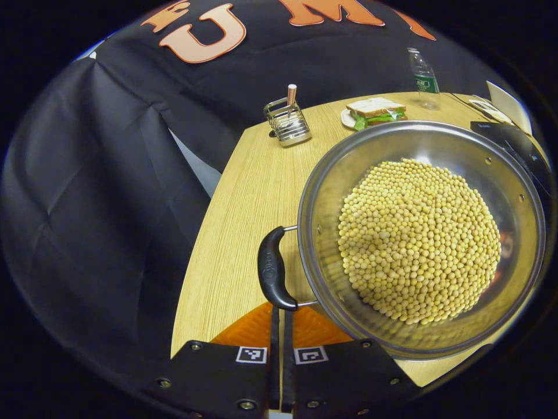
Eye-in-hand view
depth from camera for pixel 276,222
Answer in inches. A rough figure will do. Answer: Looks like 9 in.
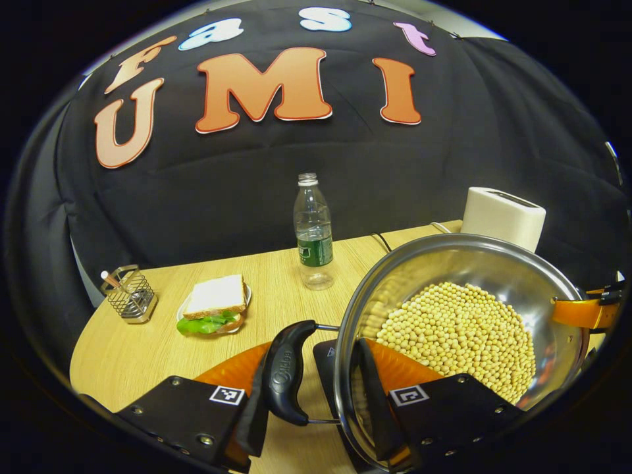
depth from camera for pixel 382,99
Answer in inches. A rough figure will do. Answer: Looks like 17 in.
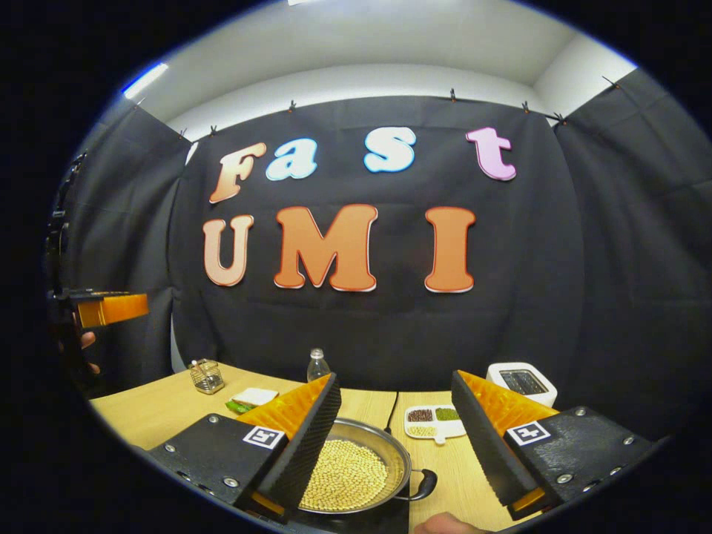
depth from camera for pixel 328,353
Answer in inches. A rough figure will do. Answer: Looks like 30 in.
